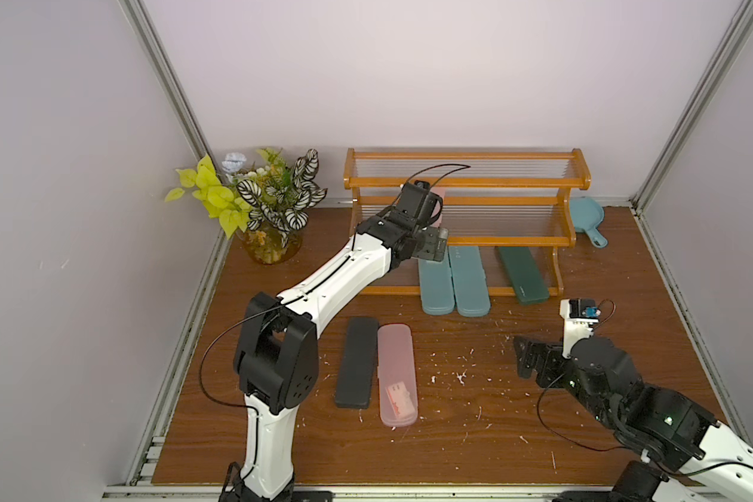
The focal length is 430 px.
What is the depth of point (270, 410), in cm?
53.9
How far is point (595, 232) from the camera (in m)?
1.131
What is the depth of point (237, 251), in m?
1.125
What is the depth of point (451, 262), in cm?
106.1
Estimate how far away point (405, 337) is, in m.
0.963
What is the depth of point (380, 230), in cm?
66.5
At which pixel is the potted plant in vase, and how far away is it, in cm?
(263, 202), 87.9 cm
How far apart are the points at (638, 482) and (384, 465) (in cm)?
42.5
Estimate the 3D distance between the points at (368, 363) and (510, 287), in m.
0.374
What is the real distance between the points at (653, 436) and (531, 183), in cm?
49.7
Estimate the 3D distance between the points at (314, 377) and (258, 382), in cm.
6.8
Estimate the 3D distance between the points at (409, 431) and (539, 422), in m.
0.289
